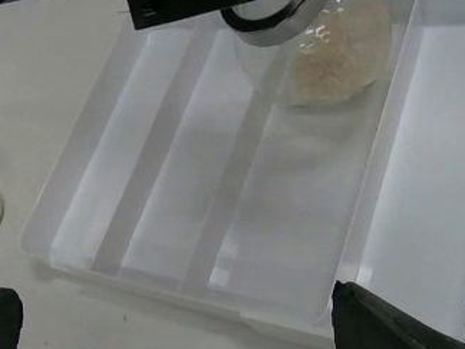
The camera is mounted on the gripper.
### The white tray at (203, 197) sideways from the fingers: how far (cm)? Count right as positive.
+1.3

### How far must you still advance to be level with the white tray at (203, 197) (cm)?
22.0

